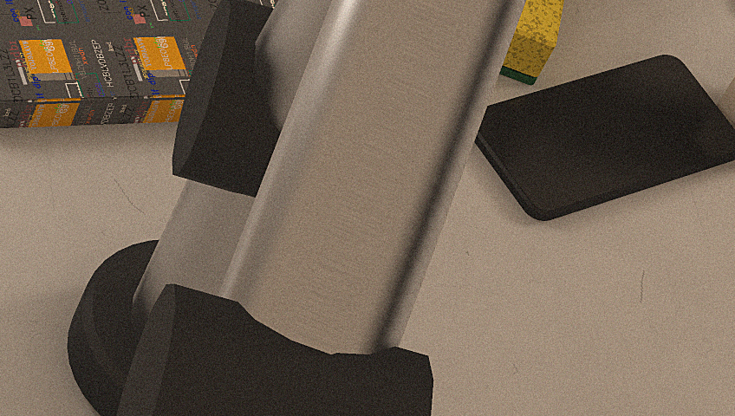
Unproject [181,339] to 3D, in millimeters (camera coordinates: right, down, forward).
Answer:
(-60, 43, 1003)

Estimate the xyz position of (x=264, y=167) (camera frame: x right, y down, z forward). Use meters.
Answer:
(-0.045, -0.017, 1.339)

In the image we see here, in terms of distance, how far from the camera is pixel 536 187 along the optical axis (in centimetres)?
166.1

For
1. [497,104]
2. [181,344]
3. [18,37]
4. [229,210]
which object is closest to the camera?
[181,344]

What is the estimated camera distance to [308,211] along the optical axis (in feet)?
3.390

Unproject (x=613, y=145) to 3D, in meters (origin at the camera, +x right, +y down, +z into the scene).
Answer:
(0.135, -0.035, 1.701)

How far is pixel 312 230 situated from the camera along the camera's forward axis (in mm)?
1031

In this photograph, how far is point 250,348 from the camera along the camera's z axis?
101.0cm

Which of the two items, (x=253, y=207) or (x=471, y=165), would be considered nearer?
(x=253, y=207)

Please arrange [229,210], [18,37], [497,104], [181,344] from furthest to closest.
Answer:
1. [497,104]
2. [18,37]
3. [229,210]
4. [181,344]

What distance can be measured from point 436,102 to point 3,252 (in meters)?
0.517

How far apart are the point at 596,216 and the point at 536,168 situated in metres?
0.042

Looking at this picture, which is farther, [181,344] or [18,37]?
[18,37]

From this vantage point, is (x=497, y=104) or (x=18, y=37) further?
(x=497, y=104)

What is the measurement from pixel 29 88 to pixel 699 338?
379mm

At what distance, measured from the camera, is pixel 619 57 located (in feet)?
5.775

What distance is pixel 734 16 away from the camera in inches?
71.51

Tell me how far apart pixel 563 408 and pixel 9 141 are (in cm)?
31.3

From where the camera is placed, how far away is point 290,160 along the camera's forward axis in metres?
1.047

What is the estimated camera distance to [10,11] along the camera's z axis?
1594 millimetres

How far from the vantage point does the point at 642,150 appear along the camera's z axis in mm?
1706

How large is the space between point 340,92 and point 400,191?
0.040 metres
